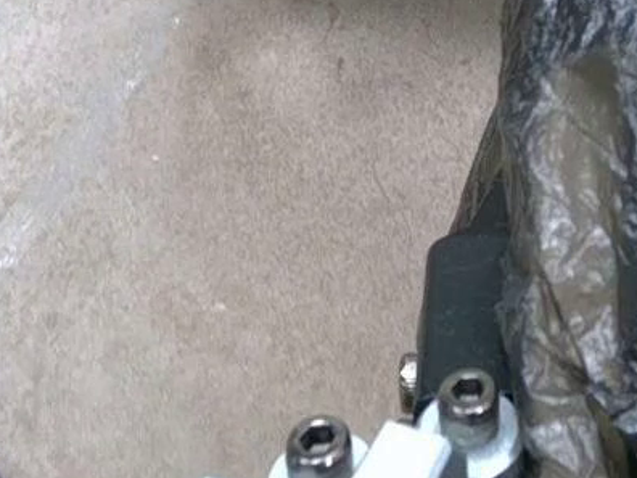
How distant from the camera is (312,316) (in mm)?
569

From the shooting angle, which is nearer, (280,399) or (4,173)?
(280,399)

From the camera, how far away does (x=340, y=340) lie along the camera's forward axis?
21.79 inches

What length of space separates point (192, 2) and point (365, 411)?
370 millimetres

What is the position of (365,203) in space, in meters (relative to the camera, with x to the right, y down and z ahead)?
(0.037, -0.020, 0.599)

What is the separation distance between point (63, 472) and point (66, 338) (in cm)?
8.0

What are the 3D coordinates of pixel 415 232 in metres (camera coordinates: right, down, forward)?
(0.072, -0.004, 0.577)

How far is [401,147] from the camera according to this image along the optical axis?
0.61m

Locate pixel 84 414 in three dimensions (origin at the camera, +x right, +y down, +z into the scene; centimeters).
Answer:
(-15.5, 8.8, 58.6)

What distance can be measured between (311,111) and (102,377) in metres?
0.21

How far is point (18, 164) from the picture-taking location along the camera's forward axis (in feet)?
2.34

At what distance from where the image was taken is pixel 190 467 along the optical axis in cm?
54.5

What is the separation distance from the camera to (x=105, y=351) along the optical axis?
1.983 ft

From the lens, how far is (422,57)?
0.65 m

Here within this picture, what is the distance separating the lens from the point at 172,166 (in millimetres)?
668

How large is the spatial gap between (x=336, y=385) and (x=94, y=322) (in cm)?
19.2

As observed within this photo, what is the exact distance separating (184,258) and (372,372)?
0.555 ft

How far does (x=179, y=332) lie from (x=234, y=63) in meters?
0.20

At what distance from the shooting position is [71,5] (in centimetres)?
79.7
